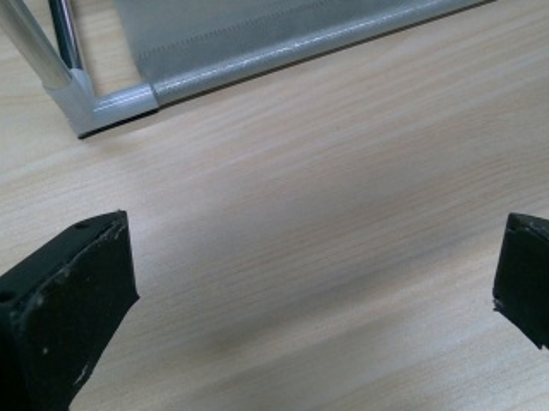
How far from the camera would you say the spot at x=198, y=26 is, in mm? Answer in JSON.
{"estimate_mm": 177}
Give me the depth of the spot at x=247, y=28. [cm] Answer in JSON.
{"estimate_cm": 17}
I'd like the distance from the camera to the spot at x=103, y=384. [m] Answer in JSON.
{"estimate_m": 0.12}
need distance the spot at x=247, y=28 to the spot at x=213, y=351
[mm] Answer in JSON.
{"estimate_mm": 142}
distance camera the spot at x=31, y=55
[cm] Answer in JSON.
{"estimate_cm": 12}
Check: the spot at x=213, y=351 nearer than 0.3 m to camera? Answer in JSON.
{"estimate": true}
